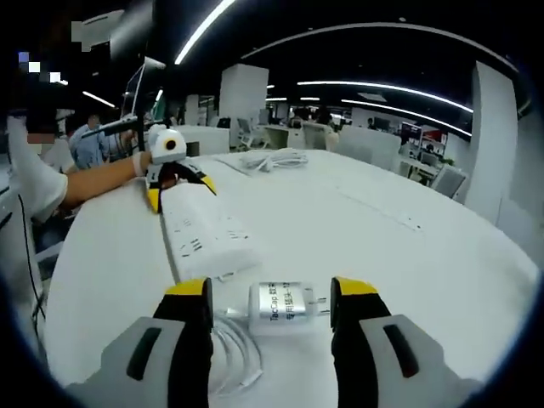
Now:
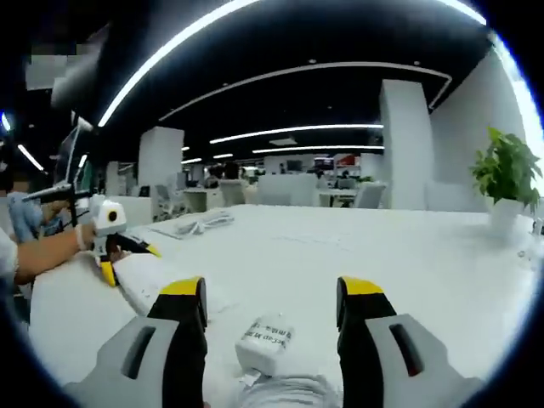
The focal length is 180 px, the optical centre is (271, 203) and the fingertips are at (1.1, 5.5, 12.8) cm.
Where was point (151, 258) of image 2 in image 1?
[203, 190]
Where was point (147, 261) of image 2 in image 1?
[197, 193]
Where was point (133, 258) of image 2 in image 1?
[182, 188]
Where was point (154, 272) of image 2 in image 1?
[197, 206]
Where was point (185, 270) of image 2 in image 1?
[236, 208]
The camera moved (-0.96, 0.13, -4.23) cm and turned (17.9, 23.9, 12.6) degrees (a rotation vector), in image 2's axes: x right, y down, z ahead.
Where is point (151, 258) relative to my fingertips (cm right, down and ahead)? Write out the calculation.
In image 1: (203, 190)
Lens distortion: too large to triangulate
Depth by eye ≈ 24.8 cm
Right of the camera ≈ -20.6 cm
Down from the camera ≈ 9.5 cm
Offset = (right, down, depth) - fingertips = (-20.6, 9.5, 24.8) - (1.1, 5.5, 12.8) = (-21.7, 4.0, 12.0) cm
Between the fingers? no
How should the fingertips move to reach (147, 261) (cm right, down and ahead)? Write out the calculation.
In image 1: (197, 193)
Lens distortion: too large to triangulate
Depth by eye ≈ 23.1 cm
Right of the camera ≈ -20.3 cm
Down from the camera ≈ 9.5 cm
Offset = (right, down, depth) - fingertips = (-20.3, 9.5, 23.1) - (1.1, 5.5, 12.8) = (-21.4, 4.0, 10.3) cm
Between the fingers? no
